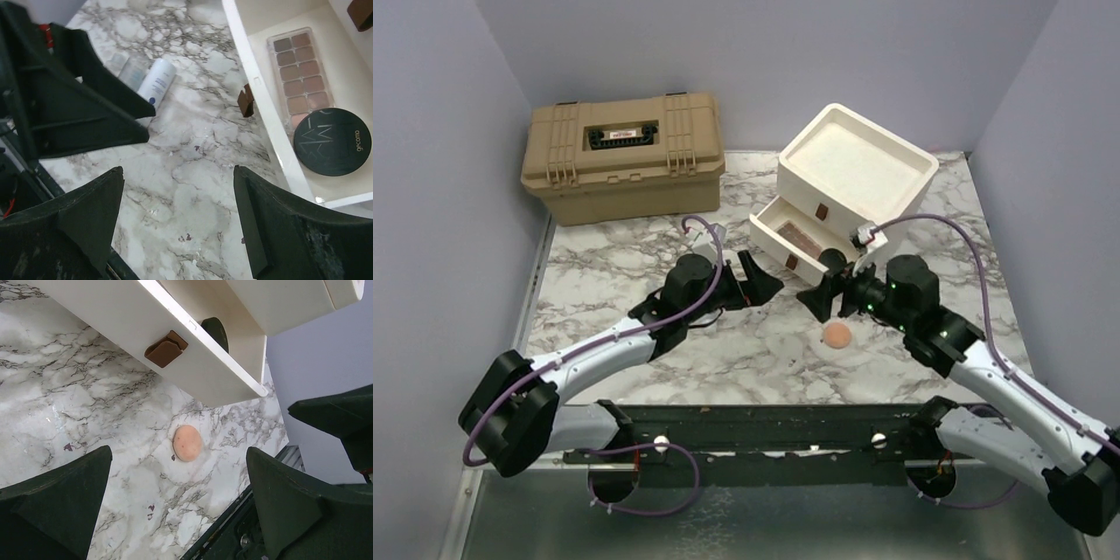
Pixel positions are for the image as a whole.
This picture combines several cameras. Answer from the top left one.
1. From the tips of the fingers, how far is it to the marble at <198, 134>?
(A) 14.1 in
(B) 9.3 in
(B) 9.3 in
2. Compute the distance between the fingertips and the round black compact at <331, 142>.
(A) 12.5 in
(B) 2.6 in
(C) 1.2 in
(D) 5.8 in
(D) 5.8 in
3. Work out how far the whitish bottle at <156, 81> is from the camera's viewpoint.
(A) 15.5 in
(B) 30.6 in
(A) 15.5 in
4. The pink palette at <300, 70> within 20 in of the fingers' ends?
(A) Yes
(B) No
(A) Yes
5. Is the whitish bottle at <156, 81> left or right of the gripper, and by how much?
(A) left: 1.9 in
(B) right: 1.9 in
(A) left: 1.9 in
